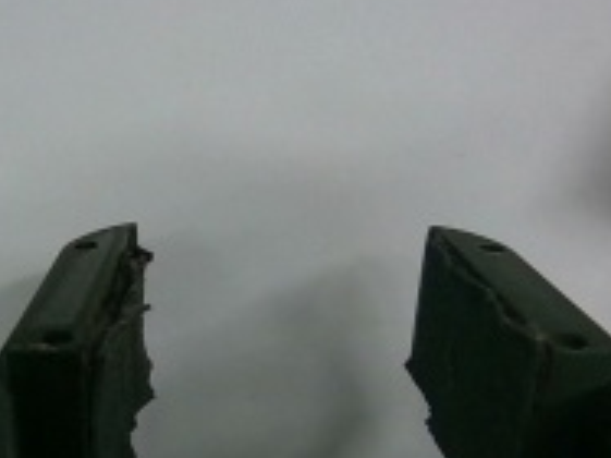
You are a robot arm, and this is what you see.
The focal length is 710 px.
Operator: ok so the point at (x=573, y=440) and the point at (x=253, y=40), which one is further away from the camera in this shot
Robot: point at (x=253, y=40)
Operator: Estimate how far from the lens the point at (x=406, y=390) is. (Unit: inches) Roughly is fine.
Robot: 5
Operator: Judging from the image, how far is the point at (x=367, y=440) from the point at (x=462, y=116) in inches? Roughly is fine.
Robot: 3
